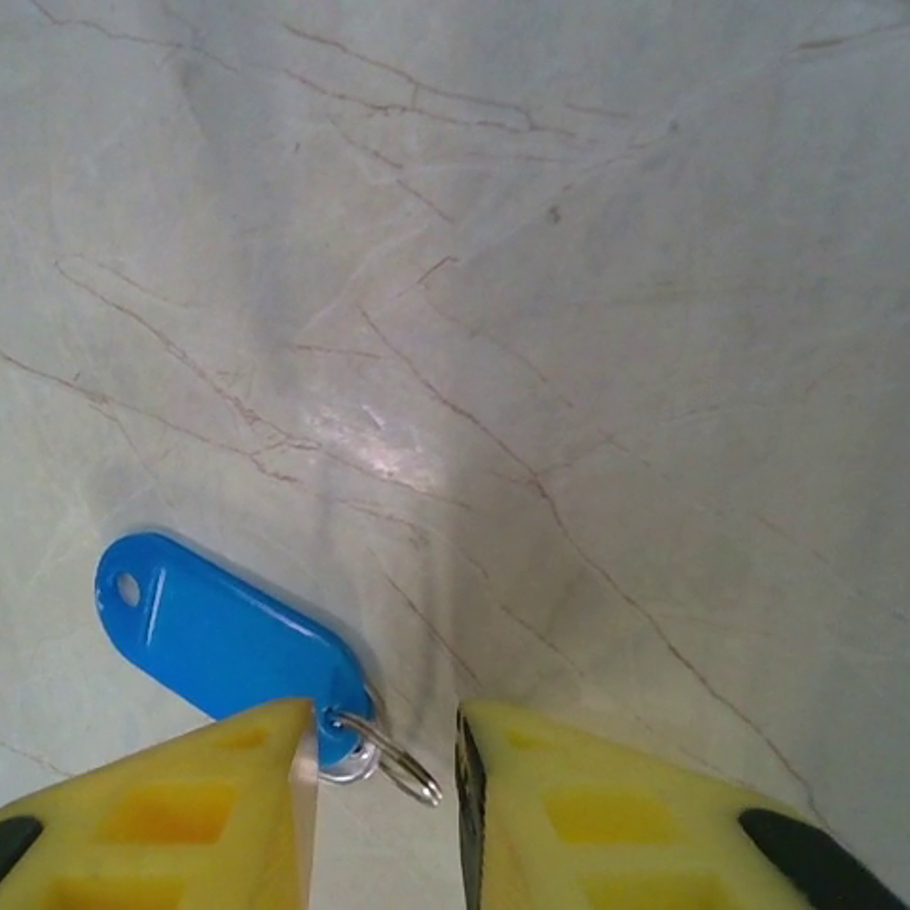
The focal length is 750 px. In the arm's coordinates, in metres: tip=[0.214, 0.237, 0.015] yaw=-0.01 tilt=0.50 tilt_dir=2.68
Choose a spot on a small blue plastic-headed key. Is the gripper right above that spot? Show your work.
Small blue plastic-headed key: pixel (190, 624)
Going straight down, the gripper lands at: (407, 711)
Gap right in the image ≈ -0.034 m
Gap up in the image ≈ 0.007 m
Image right, in the arm's axes = (cos(yaw), sin(yaw)) = (cos(-0.01), sin(-0.01)) = (1.000, -0.010)
Image up, in the arm's axes = (-sin(yaw), cos(yaw)) = (0.010, 1.000)
Move = gap right × image right + gap up × image up = -0.034 × (1.000, -0.010) + 0.007 × (0.010, 1.000) = (-0.034, 0.007) m
New position = tip + move = (0.214, 0.237) + (-0.034, 0.007) = (0.180, 0.244) m
Length of the move = √((-0.034)² + 0.007²) = 0.035 m
Lined up (within 0.02 m)? 0.035 ≥ 0.02, so no
